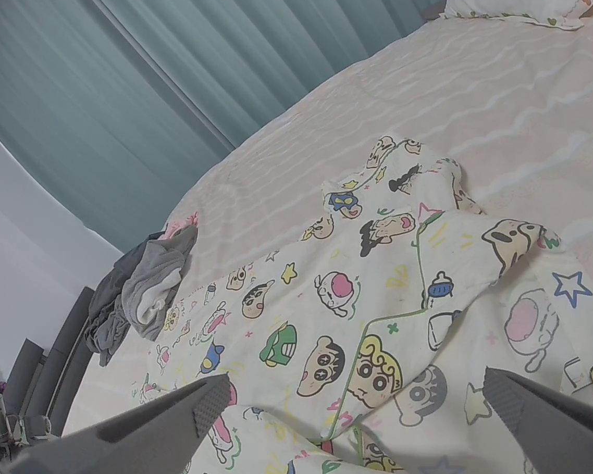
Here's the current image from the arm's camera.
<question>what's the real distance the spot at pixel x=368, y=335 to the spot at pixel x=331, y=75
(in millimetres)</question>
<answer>Looks like 1512 millimetres.</answer>
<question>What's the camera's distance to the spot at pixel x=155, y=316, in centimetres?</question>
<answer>Roughly 52.9 centimetres from the viewpoint.</answer>
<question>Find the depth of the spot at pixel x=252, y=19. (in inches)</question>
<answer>46.7 inches.</answer>
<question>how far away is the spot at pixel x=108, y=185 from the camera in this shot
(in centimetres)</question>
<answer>I'd say 192.6 centimetres.</answer>
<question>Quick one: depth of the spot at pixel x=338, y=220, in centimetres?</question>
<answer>It's roughly 29.6 centimetres from the lens.</answer>
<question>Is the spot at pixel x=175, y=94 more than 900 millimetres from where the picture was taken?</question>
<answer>yep</answer>
